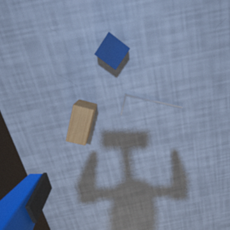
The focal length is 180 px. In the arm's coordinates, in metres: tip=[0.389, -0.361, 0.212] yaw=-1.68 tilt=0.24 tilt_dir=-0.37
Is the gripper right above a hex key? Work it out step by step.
Hex key: at (145, 99)
Spot straight below the gripper: (129, 106)
Error right in the image: about 0.023 m
Error up in the image: about 0.011 m
Image right, in the arm's axes = (cos(yaw), sin(yaw)) = (cos(-1.68), sin(-1.68)) = (-0.109, -0.994)
Image up, in the arm's axes = (-sin(yaw), cos(yaw)) = (0.994, -0.109)
Move = error right * image right + error up * image up = 0.023 * (-0.109, -0.994) + 0.011 * (0.994, -0.109) = (0.008, -0.024) m
New position = tip + move = (0.389, -0.361) + (0.008, -0.024) = (0.397, -0.385) m
Distance to move = sqrt(0.008^2 + (-0.024)^2) = 0.025 m
Lined up (within 0.02 m)? 0.025 >= 0.02, so no
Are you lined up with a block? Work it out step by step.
Block: at (80, 122)
Spot straight below the gripper: (129, 106)
Error right in the image: about -0.061 m
Error up in the image: about -0.010 m
Image right, in the arm's axes = (cos(yaw), sin(yaw)) = (cos(-1.68), sin(-1.68)) = (-0.109, -0.994)
Image up, in the arm's axes = (-sin(yaw), cos(yaw)) = (0.994, -0.109)
Move = error right * image right + error up * image up = -0.061 * (-0.109, -0.994) + (-0.010) * (0.994, -0.109) = (-0.003, 0.062) m
New position = tip + move = (0.389, -0.361) + (-0.003, 0.062) = (0.386, -0.299) m
Distance to move = sqrt((-0.003)^2 + 0.062^2) = 0.062 m
Lined up (within 0.02 m)? 0.062 >= 0.02, so no
